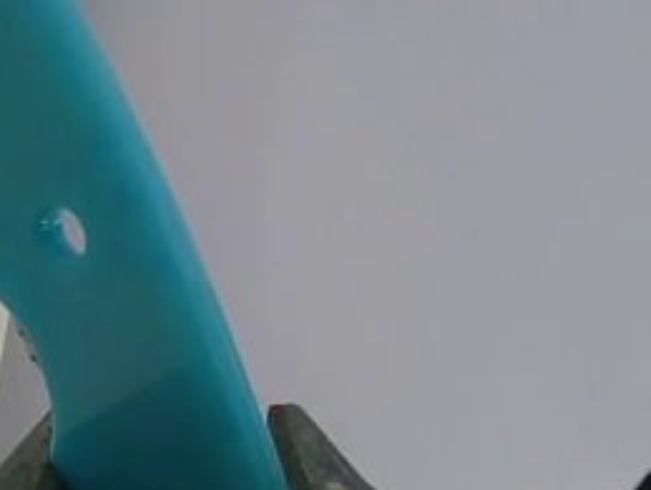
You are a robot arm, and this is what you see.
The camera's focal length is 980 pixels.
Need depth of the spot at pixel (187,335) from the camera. Roughly 10.4 cm.
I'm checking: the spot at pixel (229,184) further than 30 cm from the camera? Yes.
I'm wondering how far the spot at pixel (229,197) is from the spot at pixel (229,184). Just about 1.0 cm.
